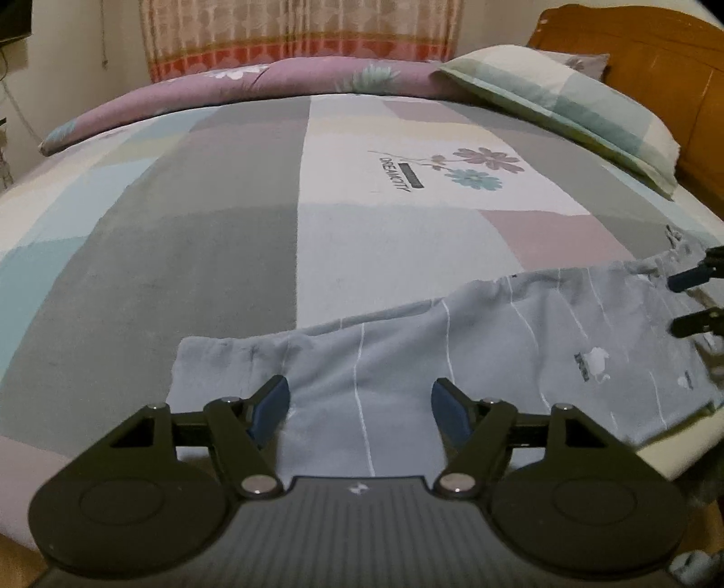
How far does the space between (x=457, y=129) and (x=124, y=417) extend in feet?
2.146

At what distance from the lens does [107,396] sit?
0.149 metres

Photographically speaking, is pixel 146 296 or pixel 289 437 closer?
pixel 289 437

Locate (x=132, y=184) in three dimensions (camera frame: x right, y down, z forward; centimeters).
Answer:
(-30.9, -16.4, 36.3)

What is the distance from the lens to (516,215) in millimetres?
313

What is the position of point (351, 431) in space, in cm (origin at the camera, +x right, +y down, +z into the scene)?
(-0.3, 5.7, 14.5)

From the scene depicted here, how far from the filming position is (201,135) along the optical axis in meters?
0.513

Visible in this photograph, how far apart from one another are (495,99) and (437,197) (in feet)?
2.205

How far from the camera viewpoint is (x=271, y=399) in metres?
0.121

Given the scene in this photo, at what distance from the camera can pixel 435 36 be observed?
6.089ft

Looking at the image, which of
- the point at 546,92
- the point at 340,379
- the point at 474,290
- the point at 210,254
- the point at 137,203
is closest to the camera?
the point at 340,379

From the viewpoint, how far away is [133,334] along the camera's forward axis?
18.3 centimetres

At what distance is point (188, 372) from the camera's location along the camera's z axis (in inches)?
5.93

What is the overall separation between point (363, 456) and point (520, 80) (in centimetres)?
92.4

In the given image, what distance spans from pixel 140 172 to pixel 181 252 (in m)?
0.276

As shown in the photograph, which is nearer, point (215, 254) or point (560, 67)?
point (215, 254)

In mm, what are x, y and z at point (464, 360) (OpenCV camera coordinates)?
(56, 30, 172)

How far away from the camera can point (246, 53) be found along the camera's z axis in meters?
1.775

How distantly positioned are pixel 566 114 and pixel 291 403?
2.826 feet

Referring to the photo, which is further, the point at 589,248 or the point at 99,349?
the point at 589,248

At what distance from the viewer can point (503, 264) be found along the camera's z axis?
0.814ft

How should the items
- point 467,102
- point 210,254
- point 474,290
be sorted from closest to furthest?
1. point 474,290
2. point 210,254
3. point 467,102

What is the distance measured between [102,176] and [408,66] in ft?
2.748
